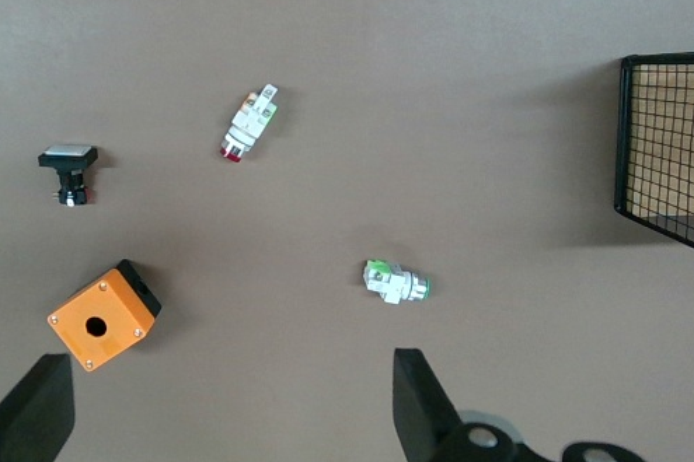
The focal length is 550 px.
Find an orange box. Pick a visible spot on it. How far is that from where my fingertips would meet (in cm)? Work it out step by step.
Where the fingertips would meet: at (236, 363), depth ≈ 16.4 cm
Orange box: at (108, 317), depth ≈ 53.5 cm
Forward = object depth - fingertip depth = 53.5 - 16.4 = 37.1 cm
Right of the fingertips ≈ -15.0 cm
Down from the fingertips ≈ 9.5 cm
Straight-line distance = √(forward² + right² + down²) = √(37.1² + (-15.0)² + 9.5²) = 41.1 cm
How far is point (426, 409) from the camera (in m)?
0.117
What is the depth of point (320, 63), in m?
0.545
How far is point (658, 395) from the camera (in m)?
0.586
